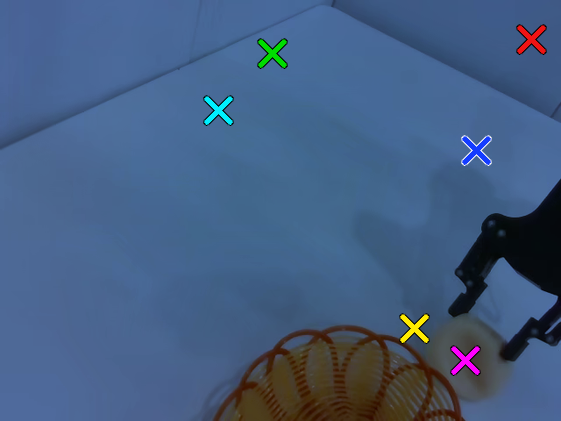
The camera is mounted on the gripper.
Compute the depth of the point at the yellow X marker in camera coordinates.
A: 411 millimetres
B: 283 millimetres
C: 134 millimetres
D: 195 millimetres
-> A
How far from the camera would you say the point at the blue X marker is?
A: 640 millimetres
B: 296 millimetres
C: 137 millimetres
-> A
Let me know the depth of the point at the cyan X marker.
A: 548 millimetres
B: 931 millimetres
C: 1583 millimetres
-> A
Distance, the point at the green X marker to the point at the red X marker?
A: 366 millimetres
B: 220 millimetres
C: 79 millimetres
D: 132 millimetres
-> A
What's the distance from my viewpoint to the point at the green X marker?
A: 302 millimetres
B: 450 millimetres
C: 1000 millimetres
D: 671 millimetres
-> D
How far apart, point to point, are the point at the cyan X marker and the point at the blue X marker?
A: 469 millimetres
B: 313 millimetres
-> B
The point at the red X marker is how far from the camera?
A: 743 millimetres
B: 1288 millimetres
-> A
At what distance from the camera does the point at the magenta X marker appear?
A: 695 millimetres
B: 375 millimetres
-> B
